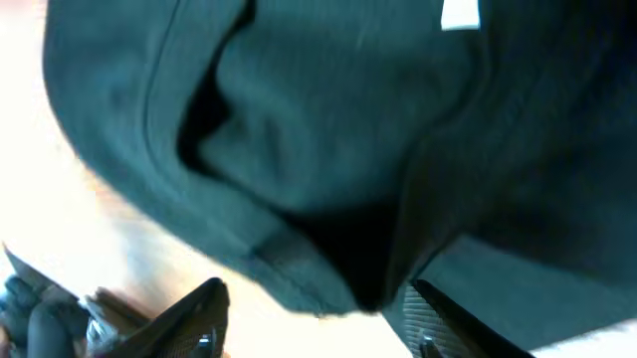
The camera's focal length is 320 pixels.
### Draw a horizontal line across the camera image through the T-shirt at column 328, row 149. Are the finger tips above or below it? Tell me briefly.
In the camera image, the finger tips are below the T-shirt at column 328, row 149.

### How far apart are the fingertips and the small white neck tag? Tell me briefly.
3 inches, roughly.

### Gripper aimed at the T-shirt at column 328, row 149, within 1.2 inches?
no

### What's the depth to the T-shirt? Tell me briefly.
Roughly 4 inches from the viewpoint.

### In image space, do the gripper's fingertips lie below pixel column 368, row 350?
No.

